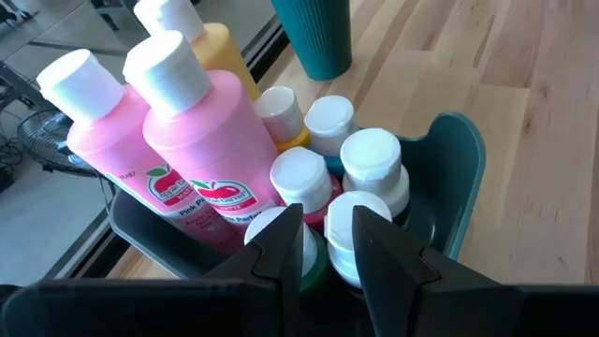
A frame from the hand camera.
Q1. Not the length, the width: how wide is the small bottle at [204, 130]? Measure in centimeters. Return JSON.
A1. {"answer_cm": 4.5}

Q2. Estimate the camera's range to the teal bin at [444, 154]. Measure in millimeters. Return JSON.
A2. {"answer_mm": 179}

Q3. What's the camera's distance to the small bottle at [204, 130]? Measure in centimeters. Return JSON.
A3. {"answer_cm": 12.1}

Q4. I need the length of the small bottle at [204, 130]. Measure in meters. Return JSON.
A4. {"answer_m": 0.090}

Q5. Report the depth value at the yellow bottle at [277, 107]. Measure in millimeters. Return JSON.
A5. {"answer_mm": 174}

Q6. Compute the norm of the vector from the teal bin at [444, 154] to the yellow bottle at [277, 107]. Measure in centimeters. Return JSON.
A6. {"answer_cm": 10.2}

